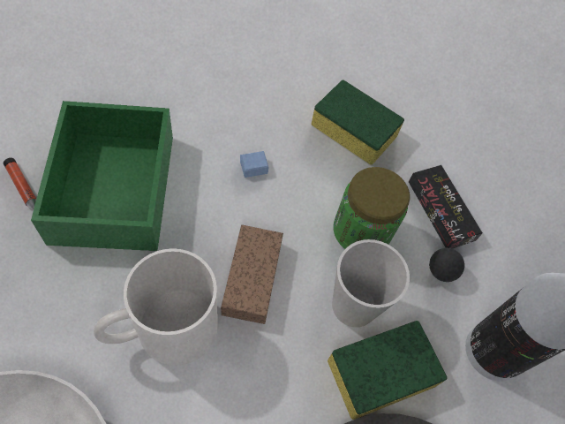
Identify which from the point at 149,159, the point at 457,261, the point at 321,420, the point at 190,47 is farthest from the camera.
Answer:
the point at 190,47

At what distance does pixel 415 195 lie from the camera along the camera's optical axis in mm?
725

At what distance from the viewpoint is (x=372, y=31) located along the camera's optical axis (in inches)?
34.17

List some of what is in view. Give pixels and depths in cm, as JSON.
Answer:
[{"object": "jar", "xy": [372, 207], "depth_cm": 59.9}, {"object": "box", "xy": [252, 275], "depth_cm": 61.9}]

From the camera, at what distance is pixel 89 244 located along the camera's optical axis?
2.099ft

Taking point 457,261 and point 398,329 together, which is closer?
point 398,329

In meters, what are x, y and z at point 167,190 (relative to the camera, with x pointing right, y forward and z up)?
(-0.142, 0.695, 0.027)

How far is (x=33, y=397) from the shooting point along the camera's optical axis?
1.770 ft

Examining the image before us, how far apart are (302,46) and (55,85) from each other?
0.353 metres

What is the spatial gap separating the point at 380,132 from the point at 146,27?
38.2 cm

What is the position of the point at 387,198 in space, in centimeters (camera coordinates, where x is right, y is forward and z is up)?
(11.4, 60.6, 1.5)

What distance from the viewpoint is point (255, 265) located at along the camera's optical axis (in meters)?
0.625

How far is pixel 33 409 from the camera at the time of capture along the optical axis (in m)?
0.542

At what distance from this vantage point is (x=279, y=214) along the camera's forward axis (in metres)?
0.693

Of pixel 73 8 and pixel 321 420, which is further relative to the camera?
pixel 73 8

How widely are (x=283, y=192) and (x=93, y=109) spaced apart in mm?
252

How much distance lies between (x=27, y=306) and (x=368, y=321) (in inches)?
14.47

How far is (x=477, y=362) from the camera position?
1.997 ft
